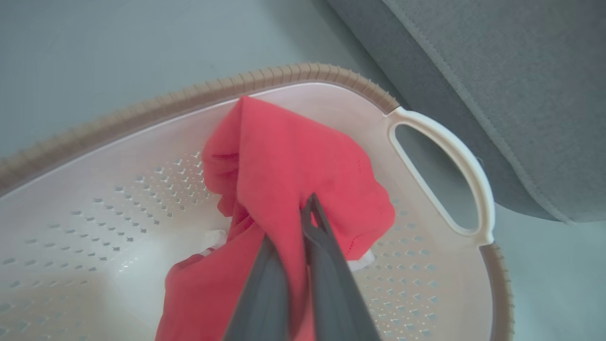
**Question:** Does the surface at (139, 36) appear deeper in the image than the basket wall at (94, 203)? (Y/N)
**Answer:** Y.

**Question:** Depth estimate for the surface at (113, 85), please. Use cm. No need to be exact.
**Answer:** From where the picture was taken, the surface at (113, 85) is about 25 centimetres away.

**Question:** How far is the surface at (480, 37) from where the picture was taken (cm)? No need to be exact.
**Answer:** The surface at (480, 37) sits 22 centimetres from the camera.

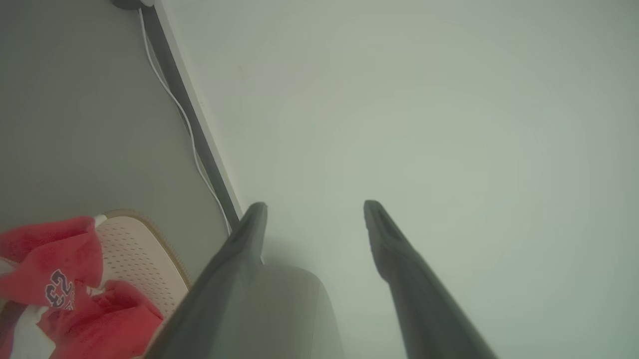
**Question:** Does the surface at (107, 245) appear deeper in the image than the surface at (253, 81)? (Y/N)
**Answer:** N.

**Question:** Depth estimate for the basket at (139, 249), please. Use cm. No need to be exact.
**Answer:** From where the picture was taken, the basket at (139, 249) is about 41 centimetres away.

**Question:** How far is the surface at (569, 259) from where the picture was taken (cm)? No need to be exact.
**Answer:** The surface at (569, 259) sits 72 centimetres from the camera.

